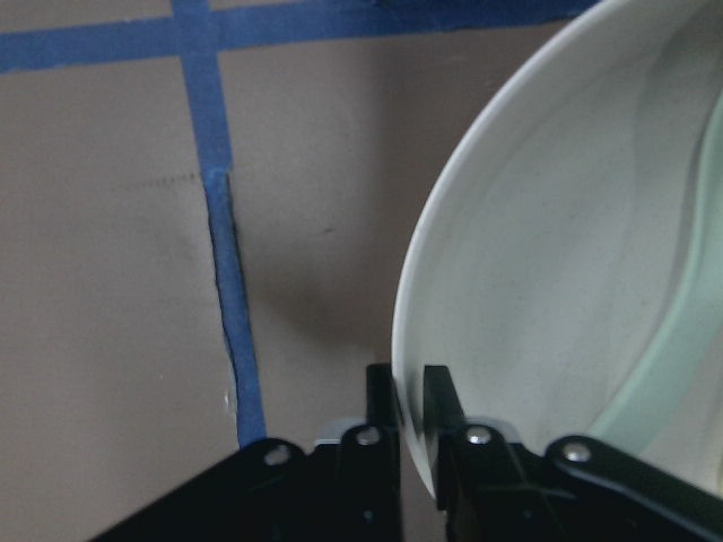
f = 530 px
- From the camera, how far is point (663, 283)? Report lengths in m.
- around 0.168 metres
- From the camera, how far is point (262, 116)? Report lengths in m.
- around 0.151 metres
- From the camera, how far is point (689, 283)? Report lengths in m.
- around 0.168 metres
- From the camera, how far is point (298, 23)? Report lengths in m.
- around 0.144 metres
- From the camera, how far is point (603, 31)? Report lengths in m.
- around 0.131 metres
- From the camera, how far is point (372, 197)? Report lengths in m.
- around 0.159 metres
